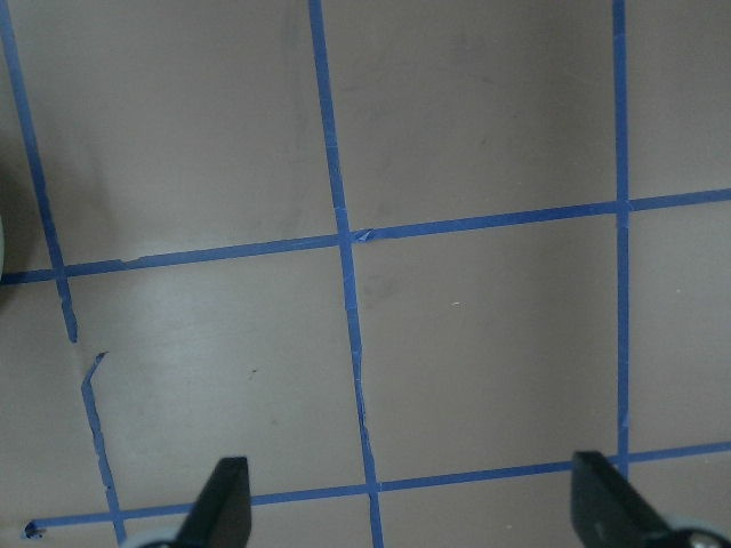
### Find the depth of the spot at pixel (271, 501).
Close to 50.2 centimeters.

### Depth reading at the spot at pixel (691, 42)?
Around 42.1 centimeters.

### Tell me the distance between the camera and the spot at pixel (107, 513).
Its depth is about 50.2 centimeters.

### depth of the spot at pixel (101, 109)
Approximately 42.5 centimeters.

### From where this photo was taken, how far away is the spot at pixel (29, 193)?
Estimated at 43.8 centimeters.

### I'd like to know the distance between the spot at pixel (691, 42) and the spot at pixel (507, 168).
About 17.4 centimeters.

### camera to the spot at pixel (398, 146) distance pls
Roughly 43.4 centimeters.

